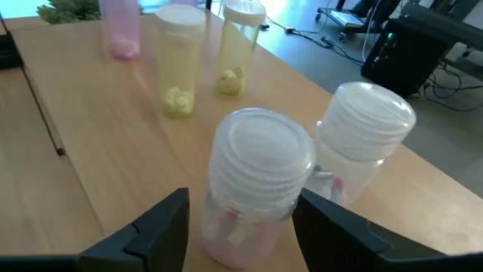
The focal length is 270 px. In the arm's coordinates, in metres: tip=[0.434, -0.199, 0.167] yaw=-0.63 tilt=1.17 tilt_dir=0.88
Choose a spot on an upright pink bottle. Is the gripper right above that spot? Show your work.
Upright pink bottle: at (260, 185)
Spot straight below the gripper: (244, 198)
Offset right in the picture ≈ -0.001 m
Offset up in the picture ≈ -0.013 m (as if seen from straight overhead; perspective puts the point's pixel above the landing spot)
Picture right, in the arm's axes = (cos(yaw), sin(yaw)) = (cos(-0.63), sin(-0.63)) = (0.808, -0.589)
Picture up, in the arm's axes = (-sin(yaw), cos(yaw)) = (0.589, 0.808)
Move = offset right × picture right + offset up × picture up = -0.001 × (0.808, -0.589) + (-0.013) × (0.589, 0.808) = (-0.008, -0.010) m
New position = tip + move = (0.434, -0.199) + (-0.008, -0.010) = (0.426, -0.209) m
Distance to move = √((-0.008)² + (-0.010)²) = 0.013 m
Lined up (within 0.02 m)? 0.013 < 0.02, so yes
